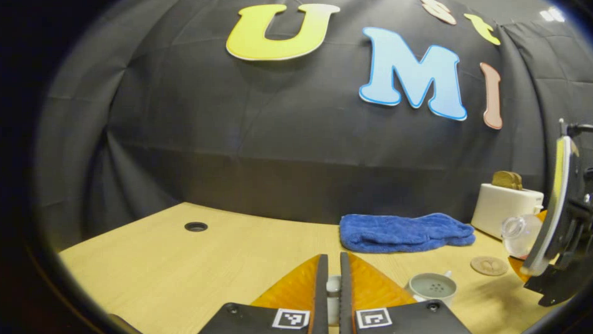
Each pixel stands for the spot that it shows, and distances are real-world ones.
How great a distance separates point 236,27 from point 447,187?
96.4cm

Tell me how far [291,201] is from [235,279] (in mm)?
327

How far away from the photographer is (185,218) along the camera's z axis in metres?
0.469

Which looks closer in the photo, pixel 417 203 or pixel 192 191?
pixel 417 203

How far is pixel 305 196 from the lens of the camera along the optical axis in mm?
555

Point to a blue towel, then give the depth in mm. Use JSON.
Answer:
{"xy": [407, 232], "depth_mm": 408}

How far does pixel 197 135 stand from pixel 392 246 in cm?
63.0

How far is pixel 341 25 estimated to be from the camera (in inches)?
20.08

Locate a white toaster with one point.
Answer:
[507,202]

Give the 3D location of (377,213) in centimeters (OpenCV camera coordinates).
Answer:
(23.4, 15.8, 54.0)

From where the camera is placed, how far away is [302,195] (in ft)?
1.822

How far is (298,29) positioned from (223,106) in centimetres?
37.4

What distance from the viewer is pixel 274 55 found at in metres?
0.512

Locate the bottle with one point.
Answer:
(518, 236)

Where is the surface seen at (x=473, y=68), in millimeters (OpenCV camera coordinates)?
(669, -455, 452)

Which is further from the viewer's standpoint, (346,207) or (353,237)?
(346,207)

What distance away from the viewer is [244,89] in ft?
1.774

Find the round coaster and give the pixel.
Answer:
[489,265]

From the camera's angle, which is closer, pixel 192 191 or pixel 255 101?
pixel 255 101

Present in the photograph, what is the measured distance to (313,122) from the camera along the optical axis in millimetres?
535

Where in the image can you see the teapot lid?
[333,294]

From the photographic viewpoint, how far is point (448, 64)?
464 mm
